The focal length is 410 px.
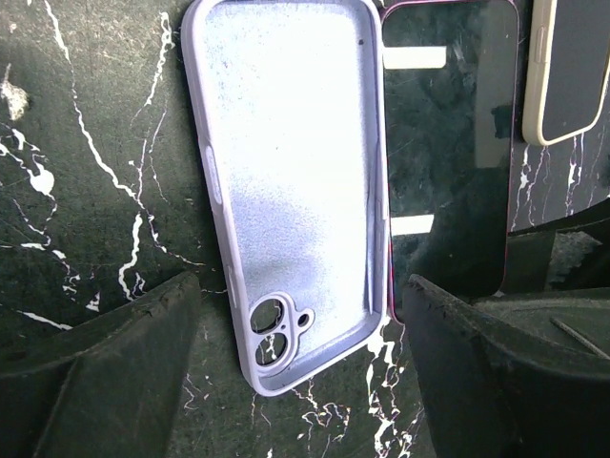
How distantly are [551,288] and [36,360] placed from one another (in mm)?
240

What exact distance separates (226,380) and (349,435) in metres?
0.099

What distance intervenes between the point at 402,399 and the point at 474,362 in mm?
183

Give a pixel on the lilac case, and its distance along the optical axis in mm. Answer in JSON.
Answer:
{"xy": [291, 172], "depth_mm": 157}

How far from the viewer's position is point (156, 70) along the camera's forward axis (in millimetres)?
124

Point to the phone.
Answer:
[449,163]

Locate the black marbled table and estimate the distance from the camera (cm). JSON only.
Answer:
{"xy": [33, 192], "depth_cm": 11.5}

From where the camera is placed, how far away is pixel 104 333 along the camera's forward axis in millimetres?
89

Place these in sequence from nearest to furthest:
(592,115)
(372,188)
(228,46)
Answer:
(228,46) → (372,188) → (592,115)

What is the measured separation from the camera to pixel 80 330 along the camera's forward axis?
91 mm

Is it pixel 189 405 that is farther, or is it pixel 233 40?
pixel 189 405

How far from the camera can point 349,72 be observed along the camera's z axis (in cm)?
16.0

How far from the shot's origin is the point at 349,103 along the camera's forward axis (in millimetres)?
164

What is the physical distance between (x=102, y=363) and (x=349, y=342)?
13.5 cm

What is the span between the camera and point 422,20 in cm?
17.3

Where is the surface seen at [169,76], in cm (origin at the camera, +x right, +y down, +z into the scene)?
(-4.2, -4.7, 12.7)

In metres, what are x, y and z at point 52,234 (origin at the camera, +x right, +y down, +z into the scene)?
(-0.074, 0.002, 0.120)

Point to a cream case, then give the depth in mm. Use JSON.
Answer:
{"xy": [573, 68], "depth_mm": 236}

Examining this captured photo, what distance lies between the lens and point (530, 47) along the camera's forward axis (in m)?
0.223

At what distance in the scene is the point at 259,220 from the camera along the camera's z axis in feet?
0.507

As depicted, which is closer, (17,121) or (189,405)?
(17,121)
